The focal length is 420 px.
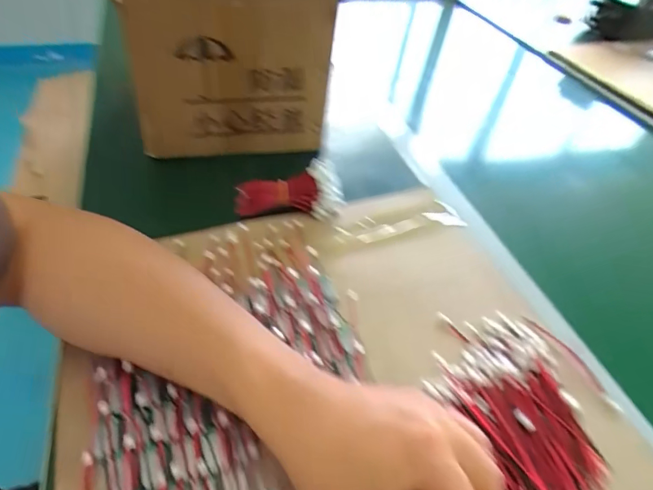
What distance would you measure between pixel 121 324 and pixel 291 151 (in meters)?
0.327

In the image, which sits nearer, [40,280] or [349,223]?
[40,280]

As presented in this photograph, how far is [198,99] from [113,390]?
1.004ft

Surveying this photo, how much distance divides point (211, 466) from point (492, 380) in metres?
0.214

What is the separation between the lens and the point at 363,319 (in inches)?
15.44

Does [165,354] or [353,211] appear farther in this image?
[353,211]

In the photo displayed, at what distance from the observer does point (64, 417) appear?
0.283 meters

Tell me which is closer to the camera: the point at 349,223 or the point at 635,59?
the point at 349,223

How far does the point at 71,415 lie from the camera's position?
286 mm

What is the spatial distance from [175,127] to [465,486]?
1.496ft

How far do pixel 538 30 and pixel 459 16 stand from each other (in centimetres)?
34.0

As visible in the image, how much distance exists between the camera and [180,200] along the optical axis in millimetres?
534

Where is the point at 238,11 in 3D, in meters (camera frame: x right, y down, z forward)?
(-0.088, -0.231, 0.410)

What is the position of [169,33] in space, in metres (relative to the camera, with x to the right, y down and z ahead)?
(-0.185, -0.249, 0.480)

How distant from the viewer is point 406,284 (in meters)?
0.415

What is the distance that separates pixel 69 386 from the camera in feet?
0.959

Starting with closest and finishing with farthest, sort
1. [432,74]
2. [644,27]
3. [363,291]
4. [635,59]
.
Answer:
1. [363,291]
2. [635,59]
3. [644,27]
4. [432,74]

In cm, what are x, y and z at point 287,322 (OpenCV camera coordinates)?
(-3.3, 6.4, 34.8)

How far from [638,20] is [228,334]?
1.201 metres

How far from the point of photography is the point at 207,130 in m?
0.485

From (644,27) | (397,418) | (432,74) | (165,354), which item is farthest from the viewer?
(432,74)

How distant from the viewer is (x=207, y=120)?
47.3cm

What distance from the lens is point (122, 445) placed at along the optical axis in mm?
264
